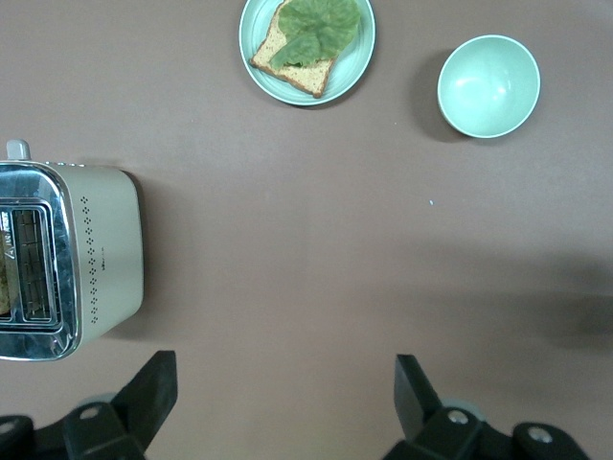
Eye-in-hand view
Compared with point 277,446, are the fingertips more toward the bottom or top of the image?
top
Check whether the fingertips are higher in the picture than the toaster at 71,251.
no
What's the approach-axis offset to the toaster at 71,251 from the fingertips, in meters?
0.283 m
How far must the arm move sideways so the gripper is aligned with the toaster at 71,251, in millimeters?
278 mm to the left
